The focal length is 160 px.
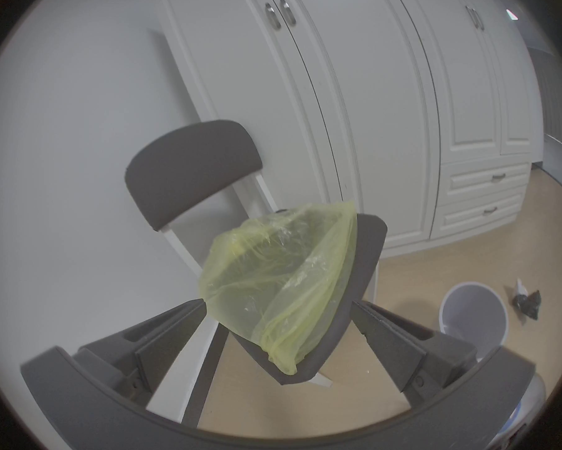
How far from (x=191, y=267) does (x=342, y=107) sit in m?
0.64

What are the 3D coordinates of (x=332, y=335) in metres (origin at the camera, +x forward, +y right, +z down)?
(0.192, 0.072, 0.153)

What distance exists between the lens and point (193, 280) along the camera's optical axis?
0.59 metres

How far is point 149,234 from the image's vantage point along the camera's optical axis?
0.46m

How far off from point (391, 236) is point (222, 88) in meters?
0.88

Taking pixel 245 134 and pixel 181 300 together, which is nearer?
pixel 245 134

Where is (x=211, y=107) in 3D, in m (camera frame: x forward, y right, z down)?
(0.449, -0.238, -0.404)

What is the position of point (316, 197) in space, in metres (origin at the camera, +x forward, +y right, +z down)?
(0.592, 0.134, -0.103)

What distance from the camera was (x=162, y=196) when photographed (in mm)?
326

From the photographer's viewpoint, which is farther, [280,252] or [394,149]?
[394,149]

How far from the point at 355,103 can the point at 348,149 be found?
14.4cm

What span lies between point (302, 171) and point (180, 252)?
45.9cm

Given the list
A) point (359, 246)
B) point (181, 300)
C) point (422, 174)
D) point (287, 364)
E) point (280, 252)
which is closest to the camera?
point (287, 364)

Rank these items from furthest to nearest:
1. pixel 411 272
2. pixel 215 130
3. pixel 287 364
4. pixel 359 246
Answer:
1. pixel 411 272
2. pixel 215 130
3. pixel 359 246
4. pixel 287 364

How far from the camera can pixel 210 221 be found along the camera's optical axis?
734 mm

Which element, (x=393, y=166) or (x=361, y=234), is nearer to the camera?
(x=361, y=234)

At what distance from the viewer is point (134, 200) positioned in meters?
0.29

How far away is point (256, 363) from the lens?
528mm

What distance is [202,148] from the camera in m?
0.38

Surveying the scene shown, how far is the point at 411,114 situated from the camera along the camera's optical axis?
35.5 centimetres

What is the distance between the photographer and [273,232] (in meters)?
0.38

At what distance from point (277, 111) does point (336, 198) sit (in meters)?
0.36

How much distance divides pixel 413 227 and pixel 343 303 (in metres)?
0.62
